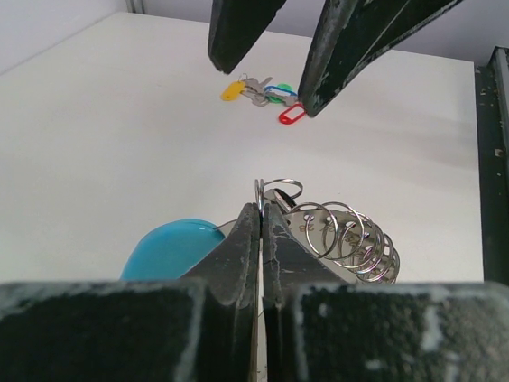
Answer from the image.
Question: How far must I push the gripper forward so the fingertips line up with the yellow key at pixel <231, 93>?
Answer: Roughly 35.8 cm.

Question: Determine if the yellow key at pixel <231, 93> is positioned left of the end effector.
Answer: Yes.

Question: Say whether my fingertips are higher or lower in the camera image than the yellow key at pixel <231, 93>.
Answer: Lower.

